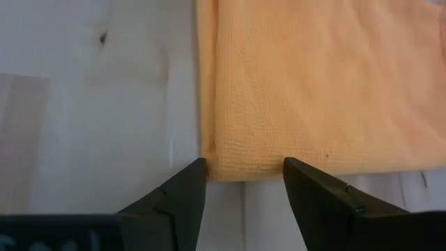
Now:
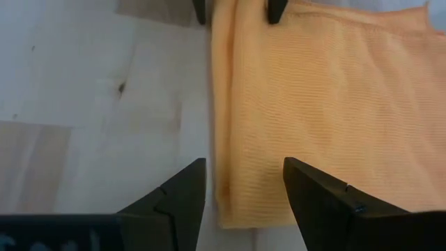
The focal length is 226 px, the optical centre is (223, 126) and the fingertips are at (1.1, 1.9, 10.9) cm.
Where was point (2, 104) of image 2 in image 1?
out of view
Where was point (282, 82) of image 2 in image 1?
[270, 42]
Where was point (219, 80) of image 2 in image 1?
[206, 36]
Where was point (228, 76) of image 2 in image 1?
[216, 32]
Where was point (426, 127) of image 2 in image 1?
[403, 90]
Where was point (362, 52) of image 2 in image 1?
[349, 15]
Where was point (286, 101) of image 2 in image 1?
[273, 61]
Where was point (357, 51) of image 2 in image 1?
[344, 14]
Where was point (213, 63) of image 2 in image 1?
[200, 17]
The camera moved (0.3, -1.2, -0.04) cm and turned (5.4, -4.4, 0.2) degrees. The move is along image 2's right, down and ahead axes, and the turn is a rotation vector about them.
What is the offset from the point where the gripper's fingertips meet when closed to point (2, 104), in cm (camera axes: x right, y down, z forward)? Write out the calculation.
Same point in image 1: out of view, so can't triangulate
Depth ≈ 10.6 cm
Right of the camera = (x − centre x) × depth ÷ focal length = (2 − 223) × 10.6 ÷ 226 = -10.4 cm
Down from the camera = (y − centre y) × depth ÷ focal length = (104 − 126) × 10.6 ÷ 226 = -1.0 cm
From the fingertips = (right, down, depth) − fingertips = (-10.4, -1.0, 10.6) − (1.1, 1.9, 10.9) = (-11.5, -2.9, -0.3) cm
Would closing now pinch that exact spot? no
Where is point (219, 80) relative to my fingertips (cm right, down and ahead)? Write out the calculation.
Same point in image 1: (206, 36)
Lens distortion: small
Without the rotation = (206, 36) rotated by (-5.4, 4.4, -0.2) degrees = (223, 60)
Parallax in y = 60 − 80 = -20 px
Pixels from centre = 60 − 126 = -66 px
Depth = (focal length × move down − pixels from centre × move ahead) ÷ parallax = (226 × (-1.2) − (-66) × (-0.04)) ÷ (-20) = (-271.2 − 2.64) ÷ (-20) = -273.84 ÷ (-20) = 13.7 cm
Right of the camera = (x − centre x) × depth ÷ focal length = (219 − 223) × 13.7 ÷ 226 = -0.2 cm
Down from the camera = (y − centre y) × depth ÷ focal length = (80 − 126) × 13.7 ÷ 226 = -2.8 cm
From the fingertips = (right, down, depth) − fingertips = (-0.2, -2.8, 13.7) − (1.1, 1.9, 10.9) = (-1.3, -4.7, 2.8) cm
Would closing now pinch that exact spot? no
